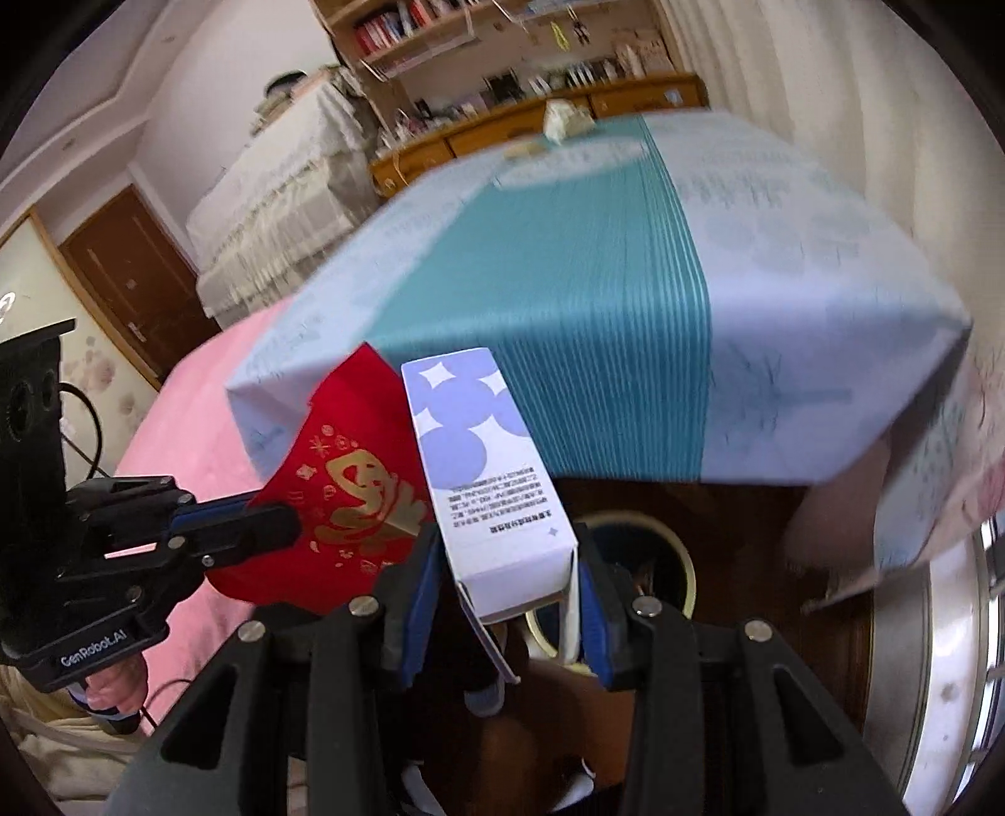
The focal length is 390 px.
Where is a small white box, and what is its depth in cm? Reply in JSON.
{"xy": [507, 533], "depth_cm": 10.0}
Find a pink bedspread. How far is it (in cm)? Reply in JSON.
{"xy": [190, 440], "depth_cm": 68.7}
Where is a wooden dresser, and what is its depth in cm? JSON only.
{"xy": [409, 168], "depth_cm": 105.8}
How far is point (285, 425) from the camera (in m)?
0.349
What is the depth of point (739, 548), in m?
0.603
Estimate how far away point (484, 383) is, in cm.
13.6
